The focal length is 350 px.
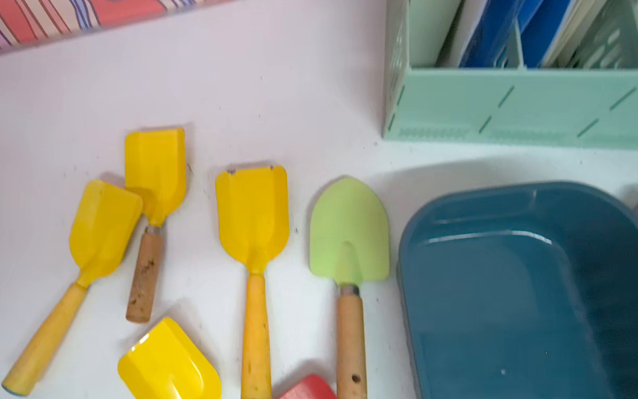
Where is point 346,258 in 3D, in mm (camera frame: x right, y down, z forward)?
(23, 52, 331)

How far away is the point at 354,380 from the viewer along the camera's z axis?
273 millimetres

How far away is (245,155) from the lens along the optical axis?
0.37 meters

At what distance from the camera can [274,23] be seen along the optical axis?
441mm

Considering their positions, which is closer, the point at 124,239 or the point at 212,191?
the point at 124,239

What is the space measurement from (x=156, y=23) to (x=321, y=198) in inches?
12.25

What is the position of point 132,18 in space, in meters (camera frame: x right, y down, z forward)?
(-0.253, -0.227, 0.457)

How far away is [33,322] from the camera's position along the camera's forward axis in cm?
29.8

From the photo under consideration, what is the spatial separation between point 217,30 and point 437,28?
0.25 meters

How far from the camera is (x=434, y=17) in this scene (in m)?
0.34

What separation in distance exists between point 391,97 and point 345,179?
8.1 centimetres

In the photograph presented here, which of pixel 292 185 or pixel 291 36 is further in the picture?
pixel 291 36

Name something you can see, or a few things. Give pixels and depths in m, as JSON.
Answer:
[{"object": "yellow shovel", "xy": [172, 380], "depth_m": 0.270}]

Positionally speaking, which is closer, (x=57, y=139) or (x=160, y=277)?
(x=160, y=277)

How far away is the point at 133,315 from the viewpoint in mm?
277

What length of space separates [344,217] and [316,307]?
8.4cm

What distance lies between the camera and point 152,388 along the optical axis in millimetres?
266

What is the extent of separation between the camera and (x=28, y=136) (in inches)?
14.90
